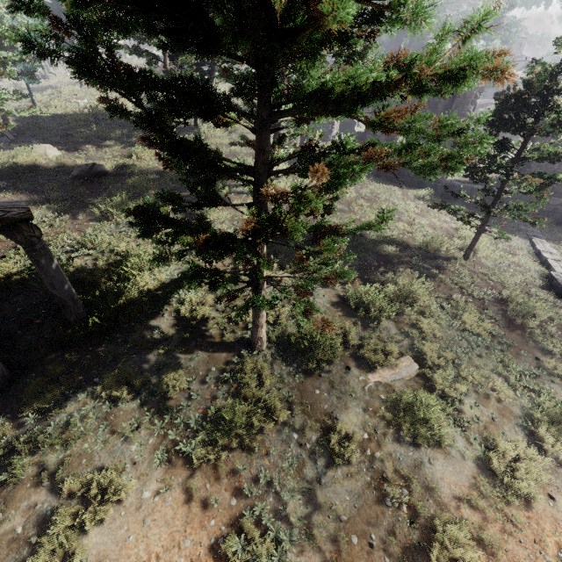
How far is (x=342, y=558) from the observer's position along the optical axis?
4.61 meters

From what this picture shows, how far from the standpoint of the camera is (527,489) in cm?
546

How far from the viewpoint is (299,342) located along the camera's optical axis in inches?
312

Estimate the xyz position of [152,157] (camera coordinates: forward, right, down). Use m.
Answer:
(18.41, -8.43, -8.08)

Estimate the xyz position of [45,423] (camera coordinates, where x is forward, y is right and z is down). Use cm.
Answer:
(566, -475, 287)

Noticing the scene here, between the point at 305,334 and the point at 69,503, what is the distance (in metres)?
5.65

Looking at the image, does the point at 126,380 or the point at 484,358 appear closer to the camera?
the point at 126,380

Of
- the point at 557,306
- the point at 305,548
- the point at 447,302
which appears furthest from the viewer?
the point at 557,306

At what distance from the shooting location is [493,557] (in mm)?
4664

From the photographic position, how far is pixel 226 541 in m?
4.66

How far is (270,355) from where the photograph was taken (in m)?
7.50

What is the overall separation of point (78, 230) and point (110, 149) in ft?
35.7

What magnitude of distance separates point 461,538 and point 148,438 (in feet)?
19.2

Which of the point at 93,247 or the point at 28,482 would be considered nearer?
the point at 28,482

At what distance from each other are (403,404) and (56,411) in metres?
7.59

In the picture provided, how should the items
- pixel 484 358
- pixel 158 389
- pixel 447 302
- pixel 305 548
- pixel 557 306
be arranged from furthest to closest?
1. pixel 557 306
2. pixel 447 302
3. pixel 484 358
4. pixel 158 389
5. pixel 305 548

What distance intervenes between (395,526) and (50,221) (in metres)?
15.0

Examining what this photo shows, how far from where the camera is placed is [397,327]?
8.84 meters

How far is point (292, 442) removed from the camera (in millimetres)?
5922

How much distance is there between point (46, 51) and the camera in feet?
10.3

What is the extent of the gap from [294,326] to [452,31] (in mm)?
6342

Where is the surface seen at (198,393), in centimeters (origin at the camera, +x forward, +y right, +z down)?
(652, -193, 262)
